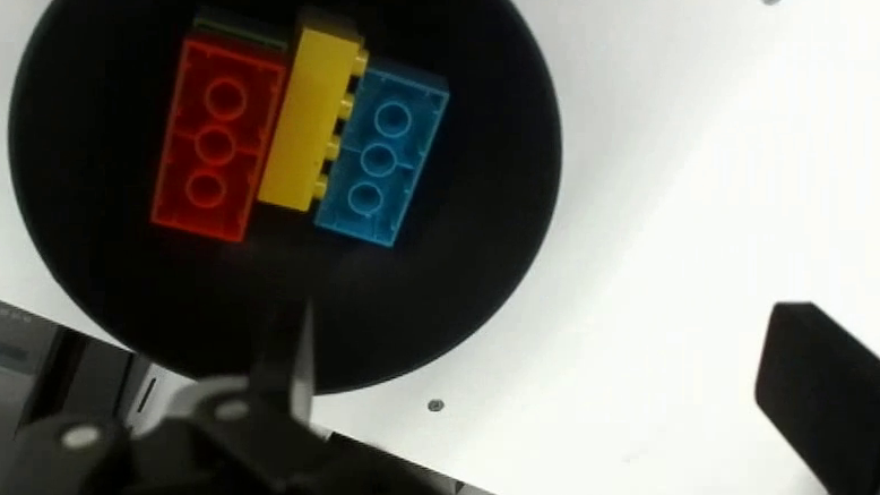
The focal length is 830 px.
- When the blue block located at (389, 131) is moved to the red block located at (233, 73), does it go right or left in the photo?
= left
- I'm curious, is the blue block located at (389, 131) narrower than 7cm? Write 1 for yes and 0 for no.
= 1
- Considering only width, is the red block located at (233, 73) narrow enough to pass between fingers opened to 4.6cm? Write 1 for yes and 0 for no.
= 1
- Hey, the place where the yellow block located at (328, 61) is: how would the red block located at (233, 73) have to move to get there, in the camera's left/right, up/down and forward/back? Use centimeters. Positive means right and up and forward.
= 3.0, 0.5, 0.6
